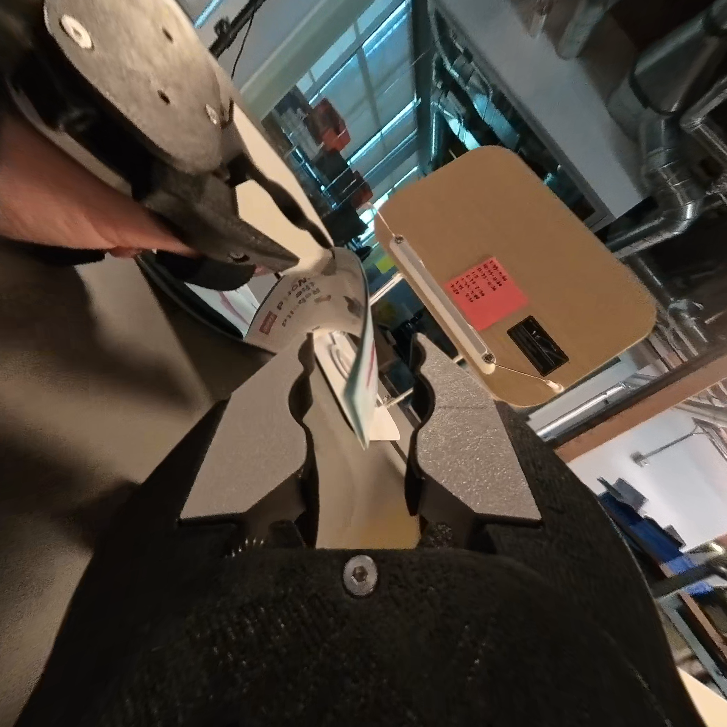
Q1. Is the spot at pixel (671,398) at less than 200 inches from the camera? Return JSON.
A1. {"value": true}

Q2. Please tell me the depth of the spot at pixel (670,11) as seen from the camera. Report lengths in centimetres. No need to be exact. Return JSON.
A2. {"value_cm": 197}

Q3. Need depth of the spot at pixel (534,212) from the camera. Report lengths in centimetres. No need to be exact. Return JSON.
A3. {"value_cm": 41}

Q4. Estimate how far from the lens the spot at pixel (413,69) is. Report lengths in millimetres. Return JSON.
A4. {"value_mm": 4326}

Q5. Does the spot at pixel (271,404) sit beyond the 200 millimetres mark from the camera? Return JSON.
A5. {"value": false}

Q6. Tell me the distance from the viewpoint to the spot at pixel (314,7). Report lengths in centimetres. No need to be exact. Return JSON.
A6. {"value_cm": 250}

